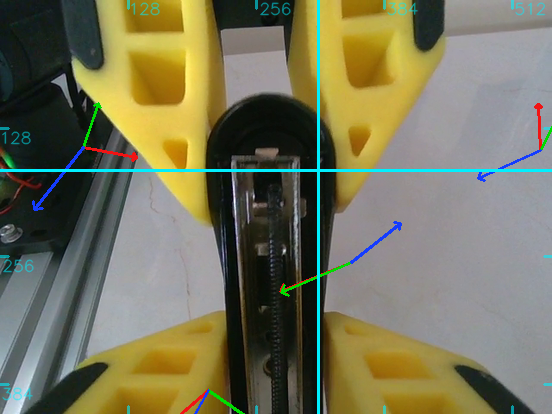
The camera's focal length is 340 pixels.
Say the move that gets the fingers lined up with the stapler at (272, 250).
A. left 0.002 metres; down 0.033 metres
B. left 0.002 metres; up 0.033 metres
B
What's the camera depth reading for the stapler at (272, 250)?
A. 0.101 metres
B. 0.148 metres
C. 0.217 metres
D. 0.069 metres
D
